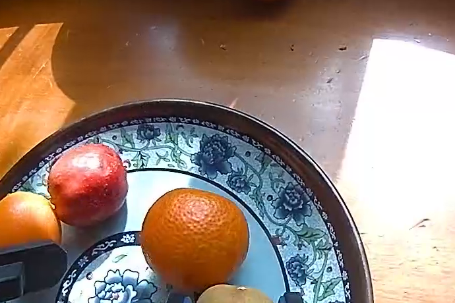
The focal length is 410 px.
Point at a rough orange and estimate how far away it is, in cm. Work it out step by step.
Position in the image: (194, 232)
Edges: (157, 200), (231, 274)
Span in the image = √((231 - 157)² + (274 - 200)²) = 105 px
Real span ≈ 3.5 cm
Distance = focal length · real span / span in the image = 410 · 3.5 / 105 = 13.7 cm
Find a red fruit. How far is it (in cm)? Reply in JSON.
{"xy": [88, 176], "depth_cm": 14.6}
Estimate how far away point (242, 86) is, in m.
0.194
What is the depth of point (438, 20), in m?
0.194
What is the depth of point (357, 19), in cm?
20.3
